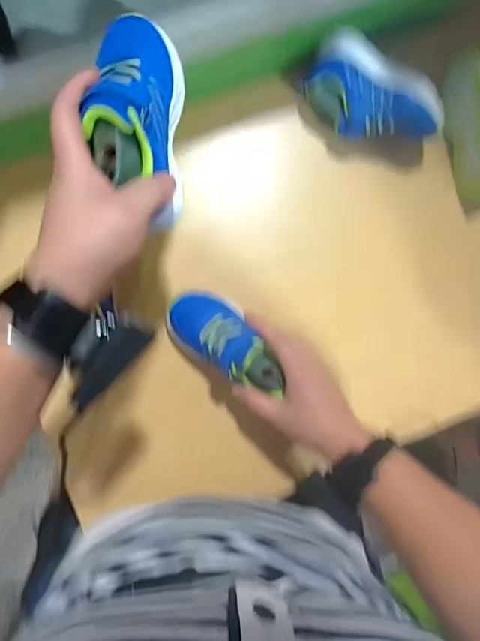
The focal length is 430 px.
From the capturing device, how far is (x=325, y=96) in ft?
1.603

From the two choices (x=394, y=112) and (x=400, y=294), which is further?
(x=400, y=294)

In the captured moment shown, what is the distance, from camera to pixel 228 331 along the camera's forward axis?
45.0 centimetres

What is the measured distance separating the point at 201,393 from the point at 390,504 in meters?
0.241

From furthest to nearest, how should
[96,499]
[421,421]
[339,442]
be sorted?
1. [421,421]
2. [96,499]
3. [339,442]

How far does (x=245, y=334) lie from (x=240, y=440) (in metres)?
0.145

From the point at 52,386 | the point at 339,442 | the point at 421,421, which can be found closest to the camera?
the point at 52,386

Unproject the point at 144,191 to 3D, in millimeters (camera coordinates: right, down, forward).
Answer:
(-66, -90, 299)

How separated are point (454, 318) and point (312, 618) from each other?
1.485 feet

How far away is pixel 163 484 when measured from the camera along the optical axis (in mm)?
503

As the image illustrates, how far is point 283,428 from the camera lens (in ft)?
1.446

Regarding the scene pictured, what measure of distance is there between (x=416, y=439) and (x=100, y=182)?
0.458 metres

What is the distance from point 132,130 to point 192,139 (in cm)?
21.4

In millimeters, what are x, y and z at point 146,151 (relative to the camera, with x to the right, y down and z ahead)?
(-68, -122, 313)

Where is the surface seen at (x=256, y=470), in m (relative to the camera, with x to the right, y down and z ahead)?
(0.019, 0.176, 0.509)

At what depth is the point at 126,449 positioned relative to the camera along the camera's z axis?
499 millimetres

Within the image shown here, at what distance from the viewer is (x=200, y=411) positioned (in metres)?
0.519

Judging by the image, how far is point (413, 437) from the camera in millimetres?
529

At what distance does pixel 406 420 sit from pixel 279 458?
16.6 cm

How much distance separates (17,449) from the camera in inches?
10.74

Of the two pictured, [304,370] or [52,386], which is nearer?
[52,386]

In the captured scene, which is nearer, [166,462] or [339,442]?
[339,442]

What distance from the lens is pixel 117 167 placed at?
0.988 feet
